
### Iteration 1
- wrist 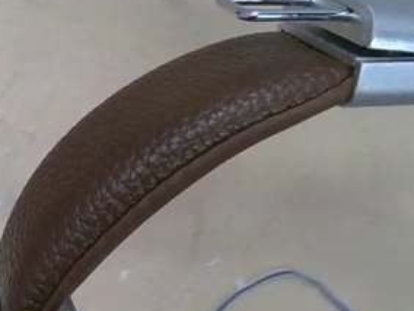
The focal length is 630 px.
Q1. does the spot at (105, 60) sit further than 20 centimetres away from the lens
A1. Yep

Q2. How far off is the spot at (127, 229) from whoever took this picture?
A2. 10.7 centimetres

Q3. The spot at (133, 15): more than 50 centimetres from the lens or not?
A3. Nope


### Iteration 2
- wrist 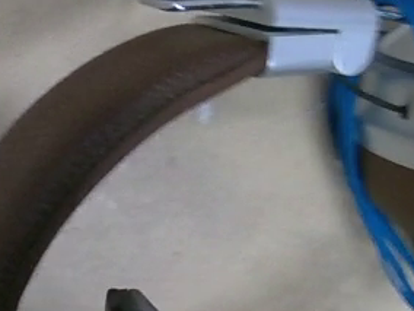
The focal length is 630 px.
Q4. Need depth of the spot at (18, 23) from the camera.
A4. 15.3 centimetres

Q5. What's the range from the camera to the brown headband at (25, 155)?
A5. 11.1 centimetres

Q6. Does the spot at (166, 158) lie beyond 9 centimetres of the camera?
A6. Yep

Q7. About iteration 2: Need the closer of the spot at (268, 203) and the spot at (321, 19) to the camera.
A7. The spot at (321, 19)

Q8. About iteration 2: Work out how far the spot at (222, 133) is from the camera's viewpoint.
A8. 19.2 centimetres

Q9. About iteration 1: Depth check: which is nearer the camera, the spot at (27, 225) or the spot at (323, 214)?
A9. The spot at (27, 225)

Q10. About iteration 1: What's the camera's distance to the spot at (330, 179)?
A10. 40.8 centimetres

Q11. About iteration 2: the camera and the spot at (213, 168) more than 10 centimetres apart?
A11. Yep

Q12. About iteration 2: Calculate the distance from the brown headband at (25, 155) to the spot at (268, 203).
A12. 11.3 centimetres

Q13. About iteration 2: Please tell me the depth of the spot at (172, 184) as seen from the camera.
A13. 19.1 centimetres

